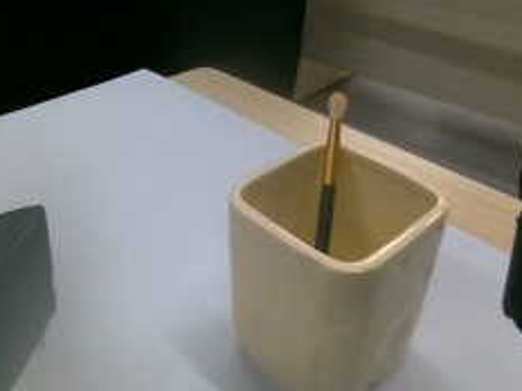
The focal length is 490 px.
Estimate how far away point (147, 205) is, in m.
0.407
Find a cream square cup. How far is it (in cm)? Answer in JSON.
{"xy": [325, 308], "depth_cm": 20.3}
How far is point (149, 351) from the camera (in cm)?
29.1
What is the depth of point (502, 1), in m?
1.241
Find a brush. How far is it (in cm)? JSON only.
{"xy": [338, 99], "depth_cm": 25.8}
